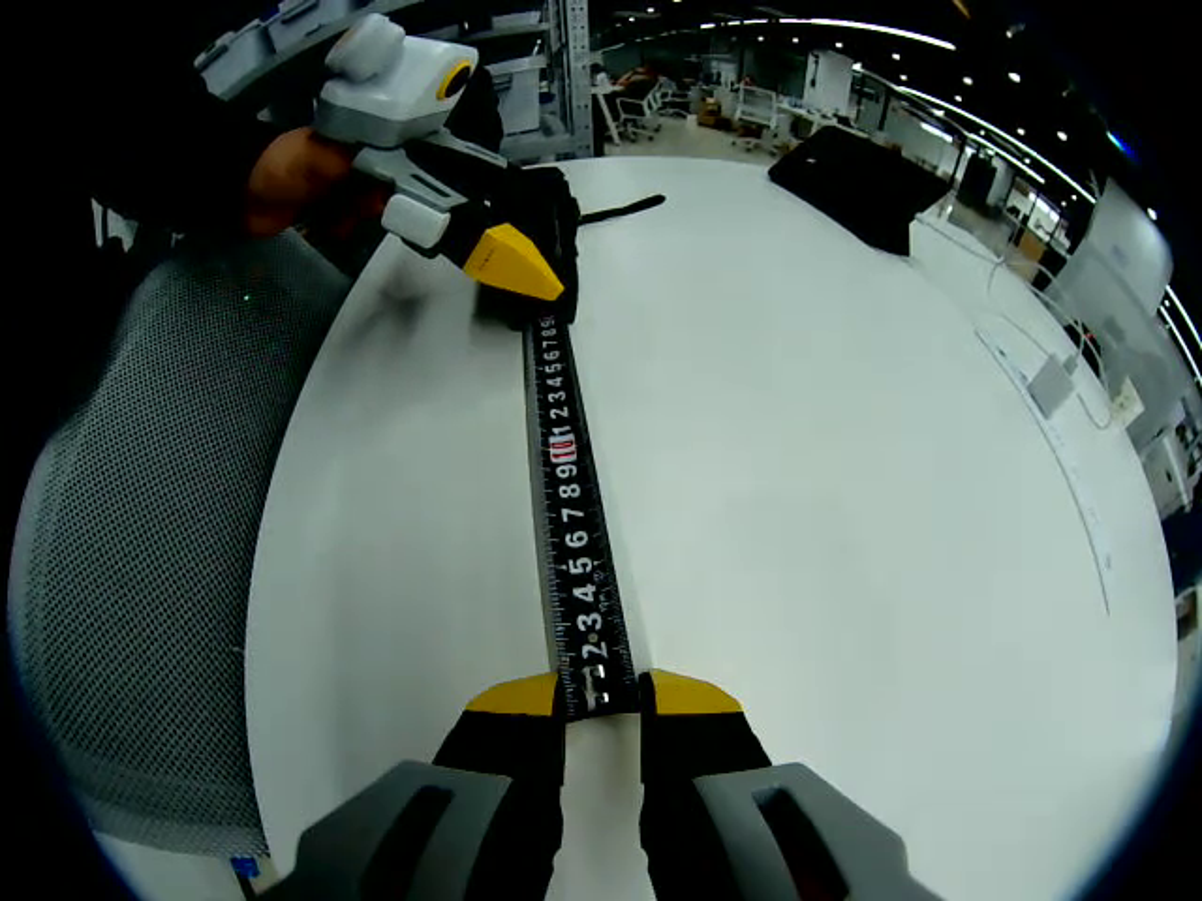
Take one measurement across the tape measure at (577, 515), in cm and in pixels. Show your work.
Actual size ≈ 2.5 cm
Endpoints: (536, 524), (602, 511)
Size in pixels = √((602 - 536)² + (524 - 511)²) = 67 px
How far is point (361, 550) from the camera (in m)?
0.150
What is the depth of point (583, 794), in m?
0.103
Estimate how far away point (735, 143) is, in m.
2.446
